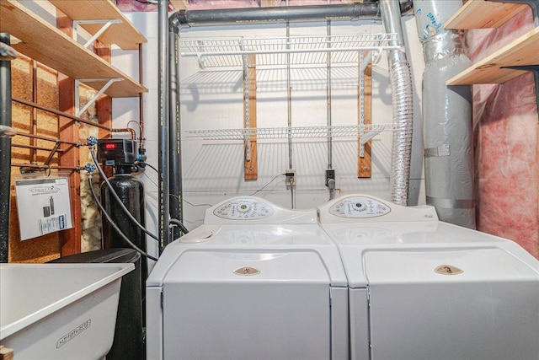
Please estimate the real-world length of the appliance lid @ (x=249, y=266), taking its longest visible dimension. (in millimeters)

527

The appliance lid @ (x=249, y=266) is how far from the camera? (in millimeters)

930

